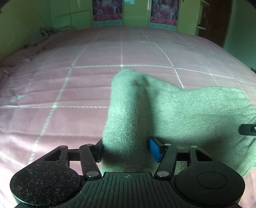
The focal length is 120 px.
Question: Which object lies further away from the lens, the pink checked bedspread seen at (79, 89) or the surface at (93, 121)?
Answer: It would be the pink checked bedspread seen at (79, 89).

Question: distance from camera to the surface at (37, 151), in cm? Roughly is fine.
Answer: It's roughly 17 cm from the lens.

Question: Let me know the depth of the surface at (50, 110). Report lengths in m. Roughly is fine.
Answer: Its depth is about 0.23 m.

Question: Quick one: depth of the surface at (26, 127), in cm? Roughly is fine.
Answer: It's about 20 cm away.

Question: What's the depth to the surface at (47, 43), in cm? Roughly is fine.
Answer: It's 65 cm away.

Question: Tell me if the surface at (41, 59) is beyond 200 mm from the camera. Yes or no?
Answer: yes

